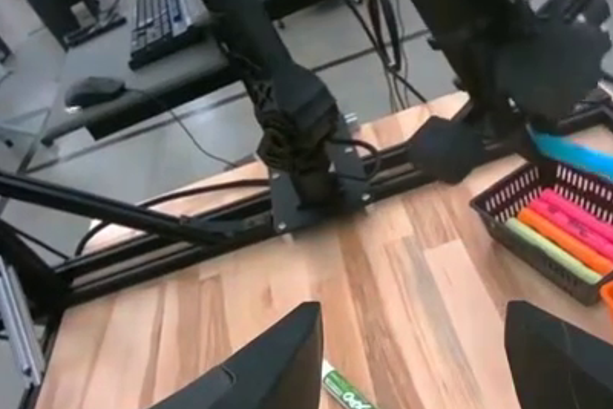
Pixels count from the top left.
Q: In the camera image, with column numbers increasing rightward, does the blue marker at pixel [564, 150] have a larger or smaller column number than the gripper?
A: larger
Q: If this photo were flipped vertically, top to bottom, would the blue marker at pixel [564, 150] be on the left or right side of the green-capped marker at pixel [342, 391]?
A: right
